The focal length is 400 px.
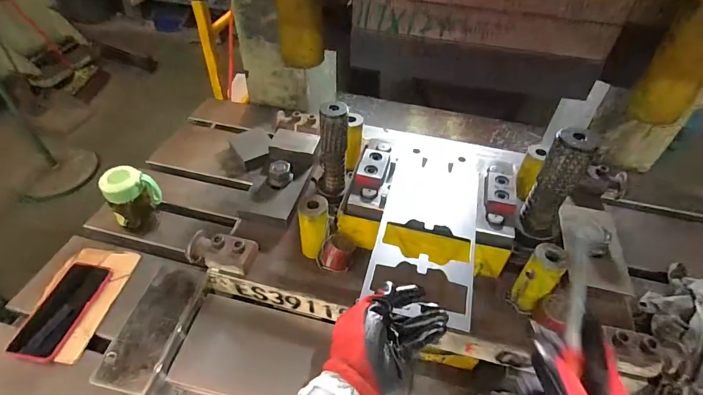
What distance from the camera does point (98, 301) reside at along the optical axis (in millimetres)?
657

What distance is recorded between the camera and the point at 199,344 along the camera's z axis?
514 mm

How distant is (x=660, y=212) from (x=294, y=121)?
30.65 inches

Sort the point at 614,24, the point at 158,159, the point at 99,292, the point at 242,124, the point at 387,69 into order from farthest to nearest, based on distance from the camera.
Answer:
the point at 387,69
the point at 242,124
the point at 158,159
the point at 99,292
the point at 614,24

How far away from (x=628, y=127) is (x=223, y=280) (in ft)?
2.952

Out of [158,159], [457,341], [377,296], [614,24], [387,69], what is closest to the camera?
[614,24]

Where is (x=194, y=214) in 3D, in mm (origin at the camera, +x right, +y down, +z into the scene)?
(-324, 36, 814)

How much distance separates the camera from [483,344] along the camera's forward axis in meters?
0.520

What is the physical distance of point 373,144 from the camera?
637 millimetres

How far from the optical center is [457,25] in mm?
342

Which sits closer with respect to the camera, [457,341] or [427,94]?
[457,341]

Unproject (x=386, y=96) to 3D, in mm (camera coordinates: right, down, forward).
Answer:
(189, -546, 2151)

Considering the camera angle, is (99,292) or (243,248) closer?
(243,248)

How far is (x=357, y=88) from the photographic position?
6.580 feet

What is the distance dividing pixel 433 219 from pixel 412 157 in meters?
0.127

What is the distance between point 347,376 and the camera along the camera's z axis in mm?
337

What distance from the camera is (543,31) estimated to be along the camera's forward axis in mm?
327

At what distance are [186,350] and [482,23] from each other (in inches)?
19.84

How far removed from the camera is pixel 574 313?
35.8 centimetres

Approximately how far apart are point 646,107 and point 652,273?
0.592 metres

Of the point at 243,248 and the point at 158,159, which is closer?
the point at 243,248

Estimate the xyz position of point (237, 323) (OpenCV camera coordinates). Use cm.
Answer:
(-15.3, 16.9, 52.8)

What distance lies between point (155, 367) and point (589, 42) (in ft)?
1.820
